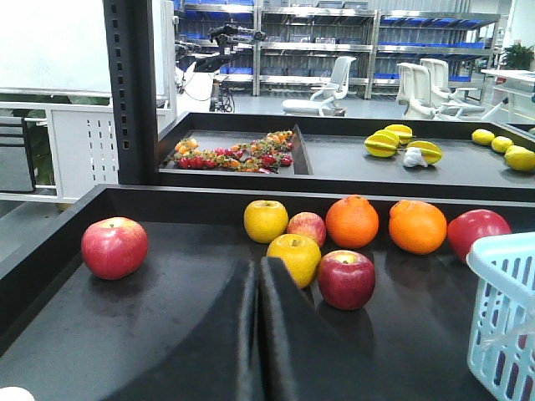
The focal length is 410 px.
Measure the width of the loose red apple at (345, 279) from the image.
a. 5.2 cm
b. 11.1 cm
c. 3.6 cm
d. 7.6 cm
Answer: d. 7.6 cm
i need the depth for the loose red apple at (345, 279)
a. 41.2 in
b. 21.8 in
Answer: b. 21.8 in
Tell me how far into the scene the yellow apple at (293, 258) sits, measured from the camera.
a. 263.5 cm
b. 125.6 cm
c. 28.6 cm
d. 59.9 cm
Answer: d. 59.9 cm
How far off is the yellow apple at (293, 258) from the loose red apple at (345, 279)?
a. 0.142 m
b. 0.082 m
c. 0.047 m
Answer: b. 0.082 m
